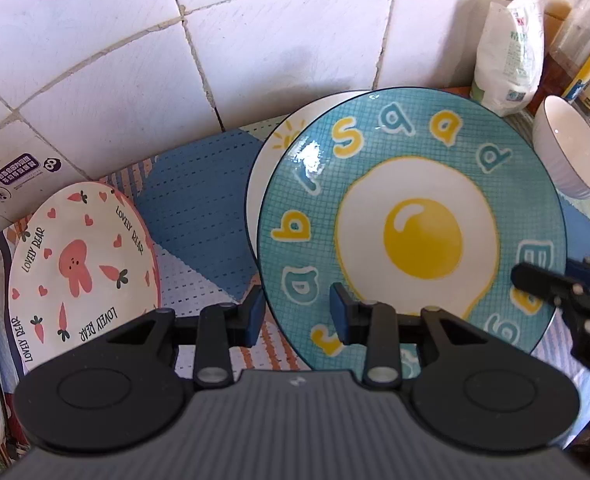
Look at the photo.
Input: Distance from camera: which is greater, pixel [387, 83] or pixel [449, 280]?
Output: pixel [387, 83]
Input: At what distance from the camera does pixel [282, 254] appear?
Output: 6.3 inches
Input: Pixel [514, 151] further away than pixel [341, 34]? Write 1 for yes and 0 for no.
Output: 0
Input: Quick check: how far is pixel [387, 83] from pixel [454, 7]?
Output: 4.3 inches
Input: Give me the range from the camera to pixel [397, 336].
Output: 3.1 inches
